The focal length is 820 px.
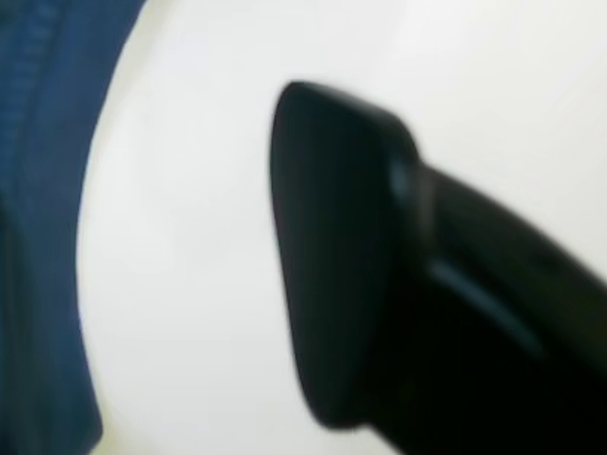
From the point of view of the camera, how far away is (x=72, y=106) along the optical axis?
0.678 feet

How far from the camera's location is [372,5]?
0.265 m

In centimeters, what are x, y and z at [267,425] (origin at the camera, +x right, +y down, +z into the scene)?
(-1.2, 5.7, 24.5)

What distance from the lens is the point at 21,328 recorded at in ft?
0.652

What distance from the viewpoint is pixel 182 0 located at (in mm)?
227

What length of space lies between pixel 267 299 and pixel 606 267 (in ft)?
0.455

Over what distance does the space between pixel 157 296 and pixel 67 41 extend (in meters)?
0.073

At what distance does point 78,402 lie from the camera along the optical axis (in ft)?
0.683

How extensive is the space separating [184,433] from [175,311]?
34 mm

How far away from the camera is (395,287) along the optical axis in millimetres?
84

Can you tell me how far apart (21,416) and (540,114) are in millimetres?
202

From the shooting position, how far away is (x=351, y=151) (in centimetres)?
9.2

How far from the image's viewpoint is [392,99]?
271mm

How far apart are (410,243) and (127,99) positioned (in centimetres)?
15.1

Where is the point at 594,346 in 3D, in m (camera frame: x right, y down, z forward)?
(0.021, 0.009, 0.070)

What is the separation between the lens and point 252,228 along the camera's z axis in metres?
0.241

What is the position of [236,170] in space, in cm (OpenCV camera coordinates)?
(-2.0, -1.6, 23.8)
